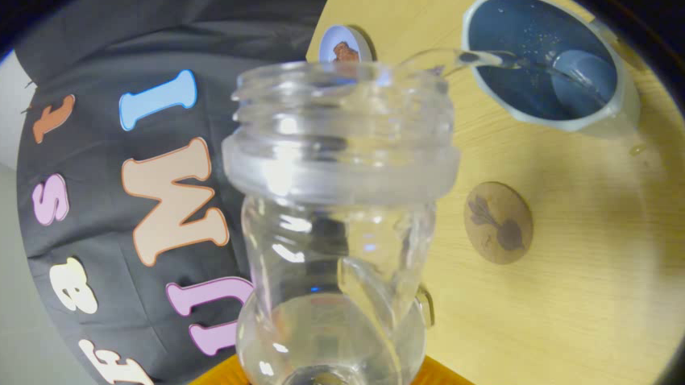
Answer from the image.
From this vantage point, how far off is point <471, 203>? (Unit: centimeters)
Answer:
26.4 centimetres
Say the depth of point <143, 106>. (Unit: centimeters)
Answer:
66.6 centimetres
Where along the depth axis is point <225, 305>, counting from the camera? (Unit: centimeters)
Answer:
66.2 centimetres
If I'm looking through this camera, how far away is point <237, 213>? (Unit: centimeters)
Answer:
70.4 centimetres
What is the distance between the camera and point <110, 191>? (Unit: centimeters)
Answer:
62.2 centimetres
How far does the camera sit from point <171, 271>? (Unit: centimeters)
Answer:
63.8 centimetres
what depth is point <139, 211> at
(Unit: centimeters)
Answer:
63.7 centimetres
